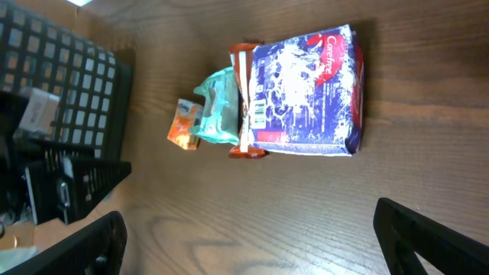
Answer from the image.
(1) The teal packet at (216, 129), left or right of the fingertips, and how much? Answer in centimetres.
Solution: 3.6 cm to the left
(2) What forward advance puts the fingertips level with the teal packet? Answer in centimetres.
Solution: about 24.0 cm
